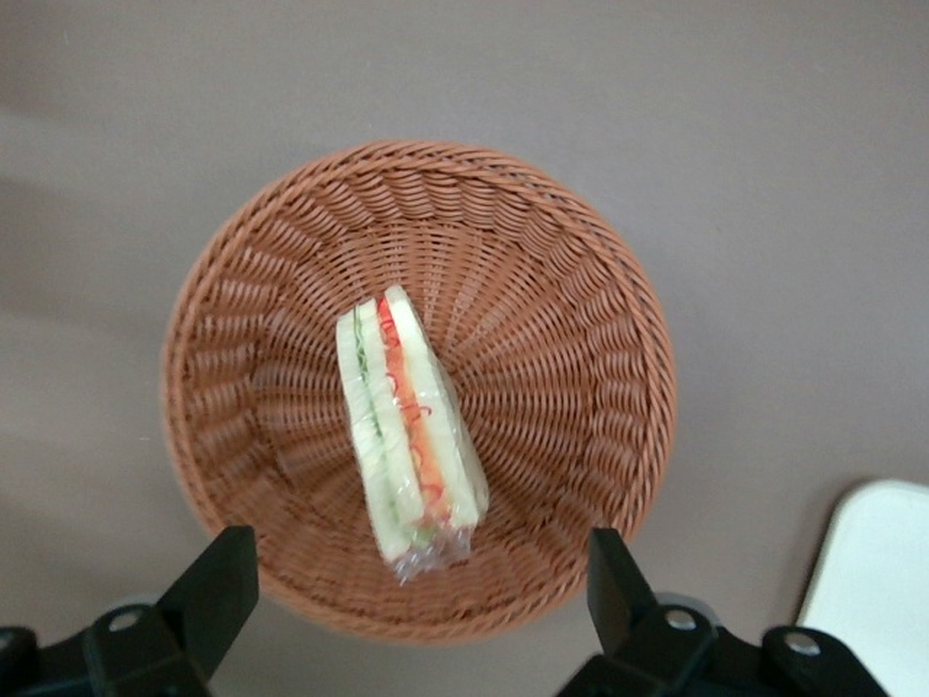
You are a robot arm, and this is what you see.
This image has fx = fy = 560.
Would panning the wrist camera slightly left bring the cream tray at (878, 581) nearer the image centre? -> no
If an object at the centre and the cream tray at (878, 581) were listed from left to right, would the cream tray at (878, 581) be listed before or after the centre object? -> after
